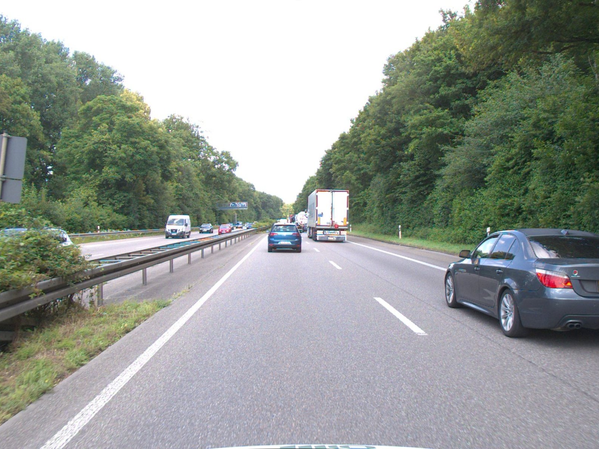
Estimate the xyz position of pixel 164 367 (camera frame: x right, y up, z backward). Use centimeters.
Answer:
(-141, -143, -632)

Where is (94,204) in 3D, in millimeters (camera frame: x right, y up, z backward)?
(-20378, 1849, -59878)

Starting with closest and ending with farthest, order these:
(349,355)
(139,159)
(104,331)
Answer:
1. (349,355)
2. (104,331)
3. (139,159)

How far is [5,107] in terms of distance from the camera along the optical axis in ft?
254

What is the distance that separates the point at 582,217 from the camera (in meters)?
23.0

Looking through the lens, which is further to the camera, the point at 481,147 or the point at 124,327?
the point at 481,147

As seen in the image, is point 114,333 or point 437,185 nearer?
point 114,333

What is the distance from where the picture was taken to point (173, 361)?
21.6 ft

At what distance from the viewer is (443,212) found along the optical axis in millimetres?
43382

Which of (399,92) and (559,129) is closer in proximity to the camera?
(559,129)

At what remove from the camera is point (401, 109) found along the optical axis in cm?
5651

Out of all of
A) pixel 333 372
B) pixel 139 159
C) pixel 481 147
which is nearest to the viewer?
pixel 333 372

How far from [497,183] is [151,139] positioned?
163ft

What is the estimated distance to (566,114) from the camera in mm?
28473

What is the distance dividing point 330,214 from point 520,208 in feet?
62.6

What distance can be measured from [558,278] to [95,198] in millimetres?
65960

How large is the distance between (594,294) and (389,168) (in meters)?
53.5

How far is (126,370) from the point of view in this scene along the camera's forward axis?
6.13m

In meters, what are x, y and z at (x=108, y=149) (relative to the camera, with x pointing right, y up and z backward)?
(-21.80, 8.20, -68.97)

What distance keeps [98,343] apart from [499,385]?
14.8ft

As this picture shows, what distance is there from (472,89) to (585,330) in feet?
142

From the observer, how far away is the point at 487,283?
940cm

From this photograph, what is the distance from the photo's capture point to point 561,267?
23.9 feet
